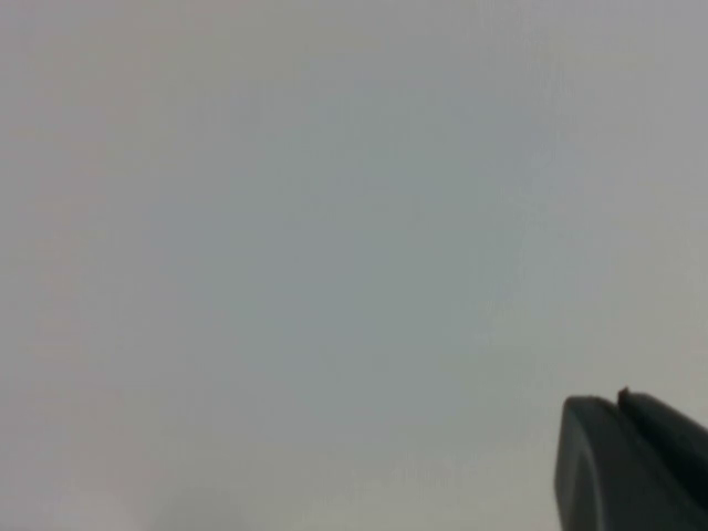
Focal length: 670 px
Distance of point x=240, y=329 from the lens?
0.605 m, roughly.
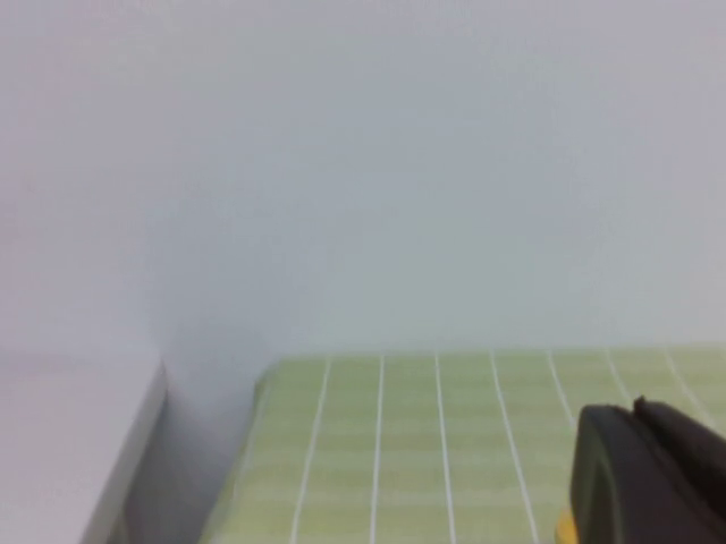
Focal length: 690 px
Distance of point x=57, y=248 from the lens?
0.606 m, roughly.
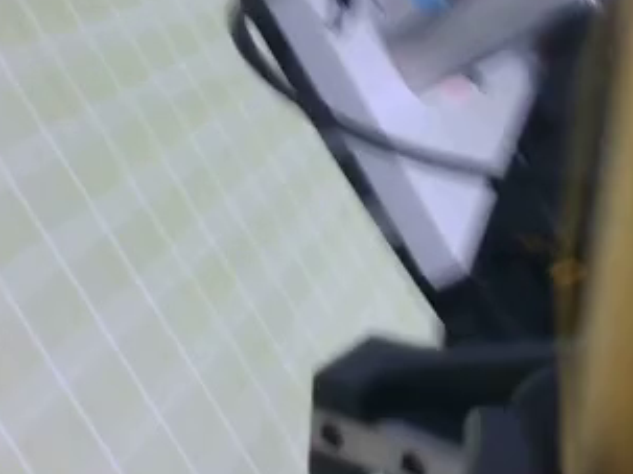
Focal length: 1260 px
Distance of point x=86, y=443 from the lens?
0.520 m, roughly.
